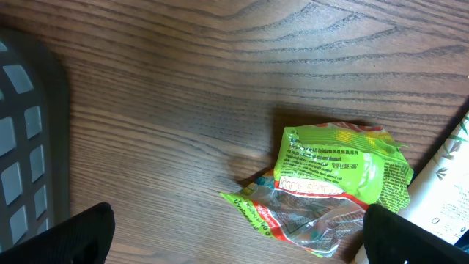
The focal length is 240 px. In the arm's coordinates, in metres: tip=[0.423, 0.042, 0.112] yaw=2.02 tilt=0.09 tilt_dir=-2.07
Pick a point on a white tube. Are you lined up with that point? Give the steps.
White tube: pixel (437, 210)
Where the gripper would land: (241, 119)
Error right in the picture ≈ 0.169 m
Error up in the picture ≈ -0.069 m
Picture right, in the arm's axes = (cos(yaw), sin(yaw)) = (cos(2.02), sin(2.02)) = (-0.434, 0.901)
Picture up, in the arm's axes = (-sin(yaw), cos(yaw)) = (-0.901, -0.434)
Move = error right × picture right + error up × picture up = 0.169 × (-0.434, 0.901) + (-0.069) × (-0.901, -0.434) = (-0.011, 0.182) m
Goal = tip + move = (0.423, 0.042) + (-0.011, 0.182) = (0.412, 0.224) m
Length of the move = √((-0.011)² + 0.182²) = 0.182 m
Lined up (within 0.02 m)? 0.182 ≥ 0.02, so no
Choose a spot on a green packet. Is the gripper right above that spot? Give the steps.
Green packet: pixel (341, 161)
Where the gripper would land: (241, 119)
Error right in the picture ≈ 0.068 m
Error up in the picture ≈ -0.009 m
Picture right, in the arm's axes = (cos(yaw), sin(yaw)) = (cos(2.02), sin(2.02)) = (-0.434, 0.901)
Picture up, in the arm's axes = (-sin(yaw), cos(yaw)) = (-0.901, -0.434)
Move = error right × picture right + error up × picture up = 0.068 × (-0.434, 0.901) + (-0.009) × (-0.901, -0.434) = (-0.021, 0.065) m
Goal = tip + move = (0.423, 0.042) + (-0.021, 0.065) = (0.402, 0.107) m
Length of the move = √((-0.021)² + 0.065²) = 0.068 m
Lined up (within 0.02 m)? 0.068 ≥ 0.02, so no
